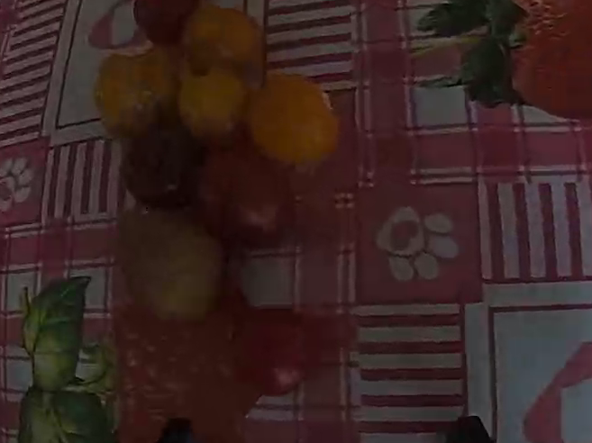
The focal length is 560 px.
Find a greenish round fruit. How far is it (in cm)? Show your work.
Pixel: (171, 263)
Edge pixels: (171, 210), (171, 320)
Span in the image = 320 − 210 = 110 px
True span ≈ 2.5 cm
Distance from the camera = focal length × true span / span in the image = 560 × 2.5 / 110 = 12.7 cm
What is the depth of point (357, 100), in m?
0.14
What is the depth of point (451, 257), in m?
0.13
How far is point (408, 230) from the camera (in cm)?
13.0
